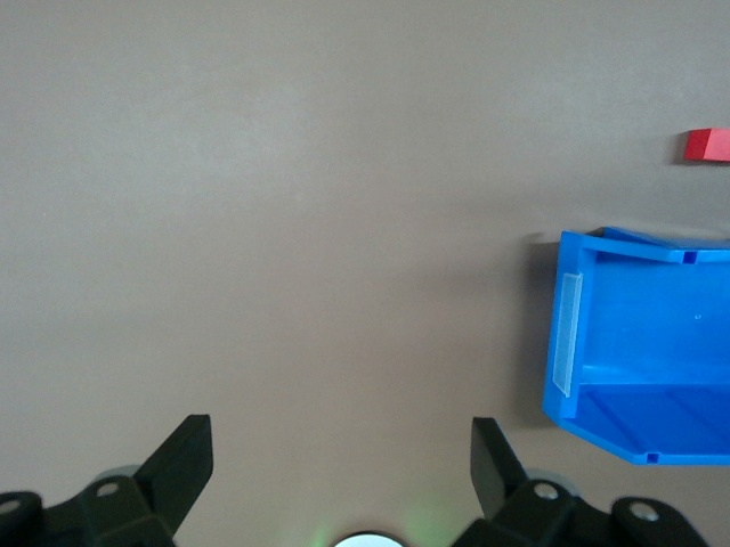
Q: Q: distance between the surface at 585,400 and the surface at 143,282 in cm?
A: 61.9 cm
Q: Range to the surface at 469,154 in cm?
A: 54.5 cm
Q: If I'm looking through this camera, how far away is the surface at 585,400 in cm?
A: 59.2 cm
Q: Which is nearer to us in this shot, the surface at 679,429 or the surface at 324,422?
A: The surface at 679,429
Q: Estimate the camera's range to the surface at 337,423. (in cm)
A: 63.6 cm
Q: For the log: distance between the surface at 324,422 and the surface at 337,423 in cm?
A: 1.8 cm
Q: distance from camera to the surface at 637,374 in cm?
A: 61.1 cm
